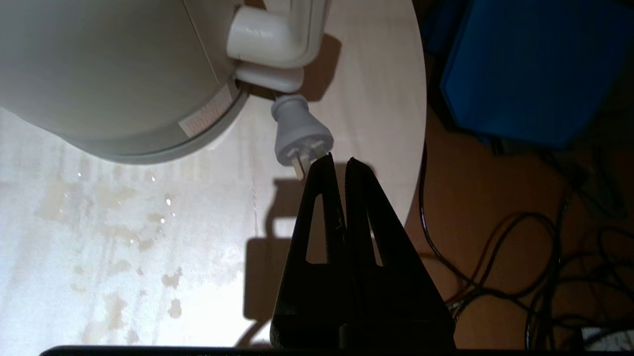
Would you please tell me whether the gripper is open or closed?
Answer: The gripper looks closed or nearly closed, with its two black fingers close together.
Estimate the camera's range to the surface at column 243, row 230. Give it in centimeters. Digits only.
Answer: 20.4
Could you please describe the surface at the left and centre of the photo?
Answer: It is a pale, whitish tabletop with a curved edge and some stains or wet spots on it.
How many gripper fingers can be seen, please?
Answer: Two fingers.
